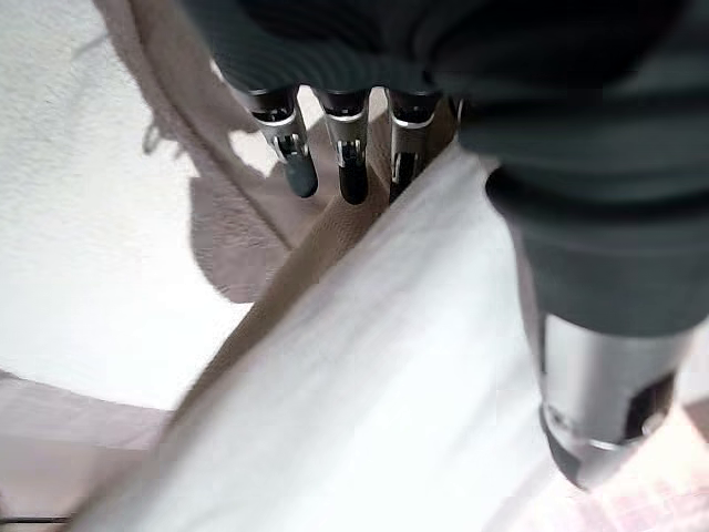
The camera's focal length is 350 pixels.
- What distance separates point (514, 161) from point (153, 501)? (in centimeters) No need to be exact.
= 14
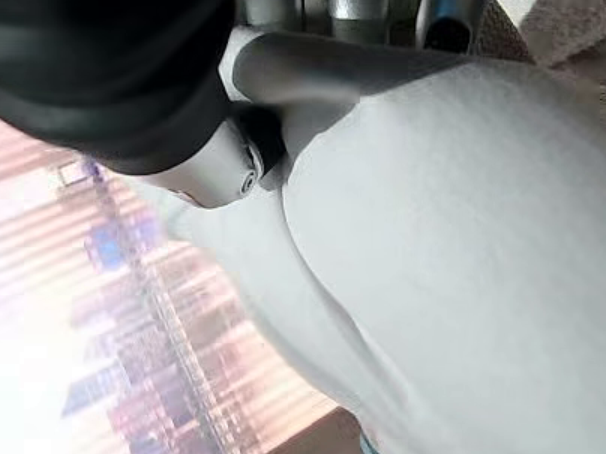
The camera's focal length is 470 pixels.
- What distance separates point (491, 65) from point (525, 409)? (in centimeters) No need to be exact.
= 6
